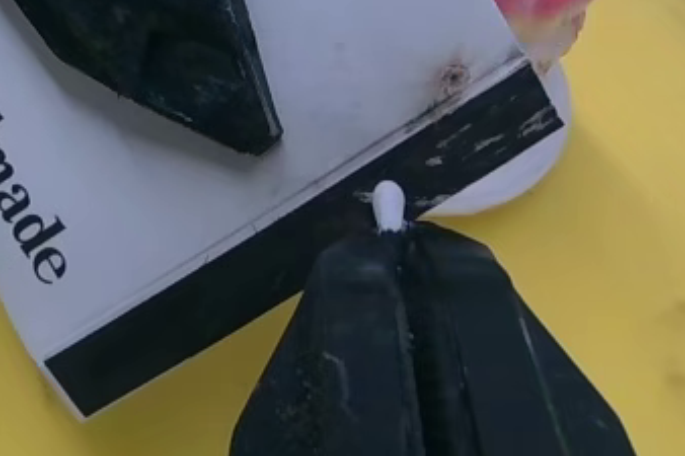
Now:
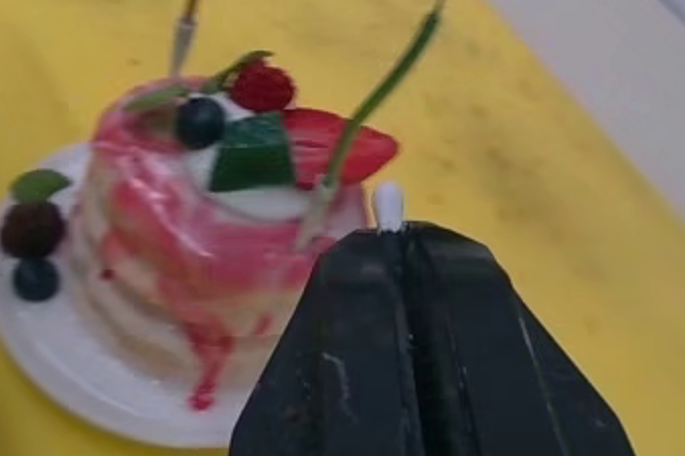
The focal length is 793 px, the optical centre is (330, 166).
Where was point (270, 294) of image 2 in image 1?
[525, 20]
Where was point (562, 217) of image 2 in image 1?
out of view
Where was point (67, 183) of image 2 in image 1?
out of view
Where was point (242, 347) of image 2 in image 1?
hidden
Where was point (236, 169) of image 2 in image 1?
out of view
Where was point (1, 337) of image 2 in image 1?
hidden
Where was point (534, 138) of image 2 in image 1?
out of view
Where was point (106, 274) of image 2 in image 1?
hidden
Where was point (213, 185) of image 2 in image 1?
out of view
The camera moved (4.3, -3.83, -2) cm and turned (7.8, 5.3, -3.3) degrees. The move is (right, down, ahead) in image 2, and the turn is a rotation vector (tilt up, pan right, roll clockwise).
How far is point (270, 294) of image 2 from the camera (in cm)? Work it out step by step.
In image 1: (525, 20)
Lens distortion: small
With the camera's turn undone = (525, 20) rotated by (-7.8, -5.3, 3.3) degrees = (451, 140)
Disparity in x = 451 - 270 = 181 px
Pixels from centre = 451 - 330 = 121 px
Depth = (focal length × move right - pixels from centre × move ahead) / disparity = (793 × 4.3 - 121 × (-2)) / 181 = (3409.9 - (-242)) / 181 = 3651.9 / 181 = 20.2 cm
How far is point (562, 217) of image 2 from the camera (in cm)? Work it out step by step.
In image 1: out of view, so can't triangulate
Depth ≈ 38.5 cm
